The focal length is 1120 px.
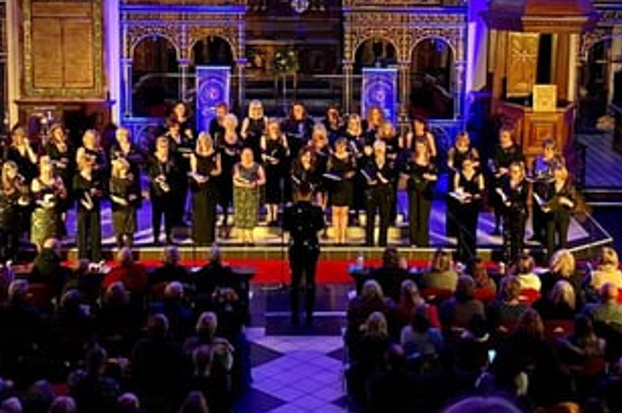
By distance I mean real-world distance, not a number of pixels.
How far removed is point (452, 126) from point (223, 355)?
32.4 feet

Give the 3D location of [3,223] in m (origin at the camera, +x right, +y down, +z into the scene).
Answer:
(-3.77, 0.20, 13.75)

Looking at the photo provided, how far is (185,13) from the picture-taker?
1741cm

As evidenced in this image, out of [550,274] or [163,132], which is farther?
[163,132]

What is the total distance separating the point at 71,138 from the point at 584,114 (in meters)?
10.9

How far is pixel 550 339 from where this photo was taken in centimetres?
871

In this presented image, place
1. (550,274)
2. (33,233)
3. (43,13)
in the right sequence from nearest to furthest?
(550,274) < (33,233) < (43,13)

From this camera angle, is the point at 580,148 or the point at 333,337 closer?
the point at 333,337

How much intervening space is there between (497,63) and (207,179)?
5.40 meters

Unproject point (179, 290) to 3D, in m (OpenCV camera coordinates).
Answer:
(-1.14, 0.72, 9.78)

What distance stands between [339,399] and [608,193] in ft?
28.5

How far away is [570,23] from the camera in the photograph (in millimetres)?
15759

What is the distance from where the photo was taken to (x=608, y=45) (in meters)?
22.3

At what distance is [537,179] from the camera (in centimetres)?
1387

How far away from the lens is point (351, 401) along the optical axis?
10.2 meters

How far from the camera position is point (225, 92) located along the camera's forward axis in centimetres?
1748

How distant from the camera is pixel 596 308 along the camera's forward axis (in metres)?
9.65

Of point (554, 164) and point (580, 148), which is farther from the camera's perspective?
point (580, 148)

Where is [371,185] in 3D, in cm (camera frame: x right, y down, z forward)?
(76, -27, 1403)

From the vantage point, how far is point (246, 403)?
34.1ft

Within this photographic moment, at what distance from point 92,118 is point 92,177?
352 cm

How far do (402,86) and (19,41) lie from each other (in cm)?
600

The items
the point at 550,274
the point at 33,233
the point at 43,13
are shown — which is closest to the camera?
the point at 550,274
